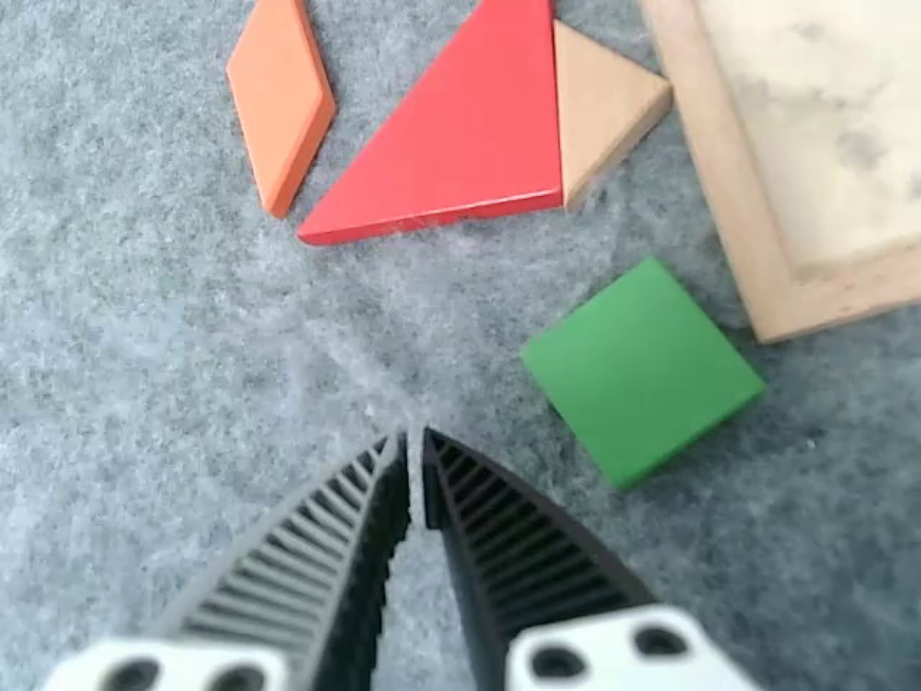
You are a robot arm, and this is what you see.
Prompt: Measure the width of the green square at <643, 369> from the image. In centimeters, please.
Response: 3.4 cm or so.

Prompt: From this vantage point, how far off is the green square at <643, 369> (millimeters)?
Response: It's about 126 mm away.

